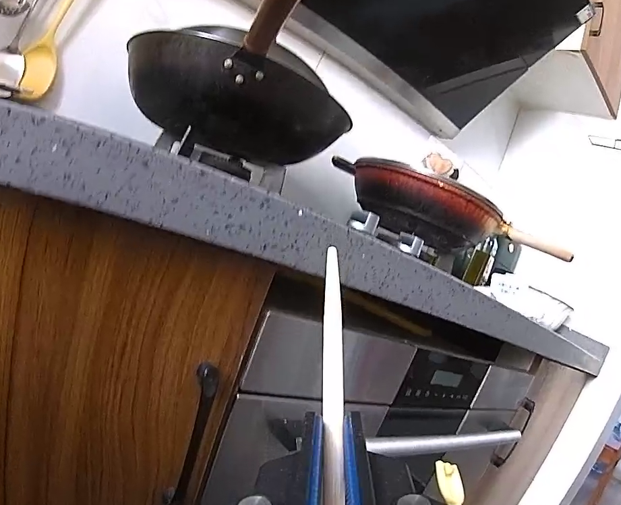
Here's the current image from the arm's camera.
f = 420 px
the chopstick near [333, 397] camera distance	12.4 centimetres.
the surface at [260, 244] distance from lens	27.8 centimetres.
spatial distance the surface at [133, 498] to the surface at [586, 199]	132.9 centimetres.
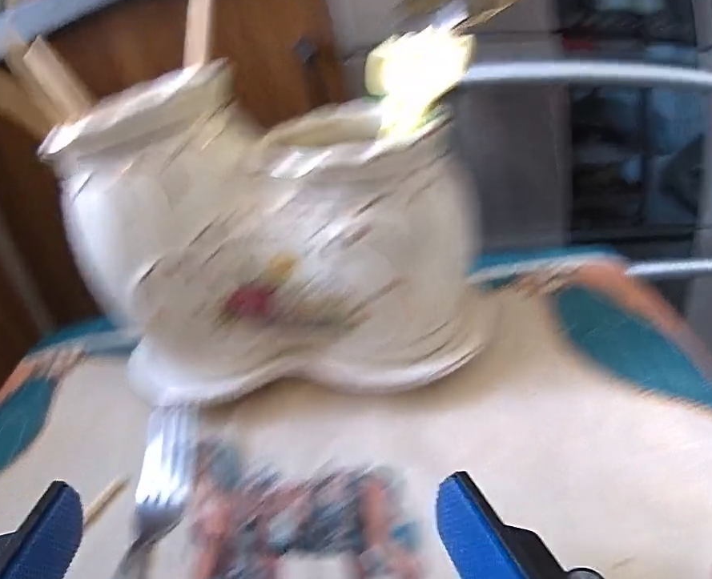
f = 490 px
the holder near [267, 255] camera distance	18.8 centimetres.
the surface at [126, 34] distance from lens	40.5 centimetres.
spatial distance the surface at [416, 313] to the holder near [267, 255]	6.2 centimetres.
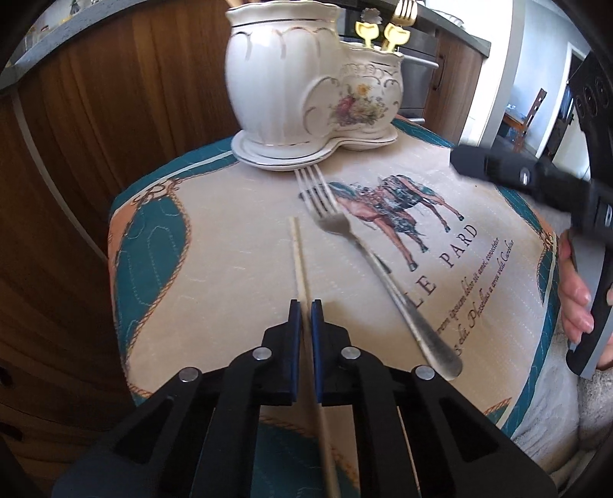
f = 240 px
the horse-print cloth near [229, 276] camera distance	14.2 centimetres.
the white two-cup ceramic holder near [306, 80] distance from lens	12.9 centimetres.
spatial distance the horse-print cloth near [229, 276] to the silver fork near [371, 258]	9.2 centimetres.
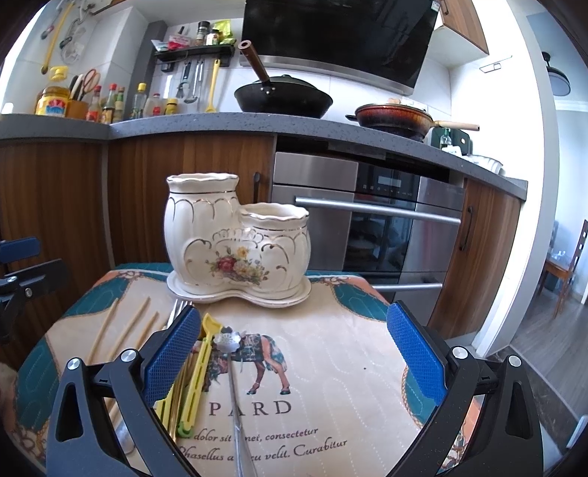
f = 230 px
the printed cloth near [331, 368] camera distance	18.3 centimetres.
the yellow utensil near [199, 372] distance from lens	15.7 centimetres.
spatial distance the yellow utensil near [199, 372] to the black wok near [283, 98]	72.9 centimetres.
